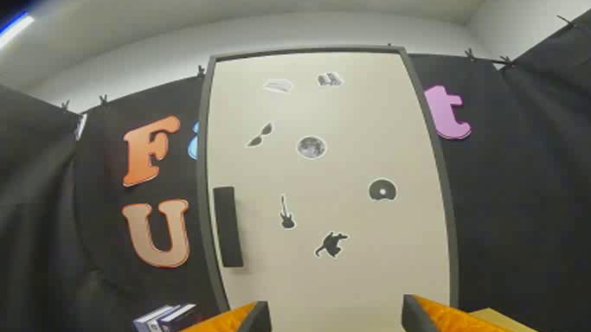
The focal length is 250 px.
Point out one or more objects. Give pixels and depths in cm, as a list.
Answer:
- tall cream sticker-dotted cabinet door [330,213]: 30.6 cm

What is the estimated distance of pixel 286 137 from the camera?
331mm

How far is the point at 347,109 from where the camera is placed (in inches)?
13.04

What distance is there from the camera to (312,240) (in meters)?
0.30

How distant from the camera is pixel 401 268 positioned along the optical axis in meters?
0.28

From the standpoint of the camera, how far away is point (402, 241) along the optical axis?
28.6cm

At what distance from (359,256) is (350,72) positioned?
0.27m

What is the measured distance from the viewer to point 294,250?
0.30 m

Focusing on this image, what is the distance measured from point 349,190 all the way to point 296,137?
0.10 meters

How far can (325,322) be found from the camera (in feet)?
0.93

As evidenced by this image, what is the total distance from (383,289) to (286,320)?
0.14 metres

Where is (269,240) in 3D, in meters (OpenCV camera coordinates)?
(-0.035, 0.097, 0.308)

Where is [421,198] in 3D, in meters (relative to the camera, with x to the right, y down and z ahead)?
(0.169, 0.041, 0.293)

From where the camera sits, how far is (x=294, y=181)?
0.32m
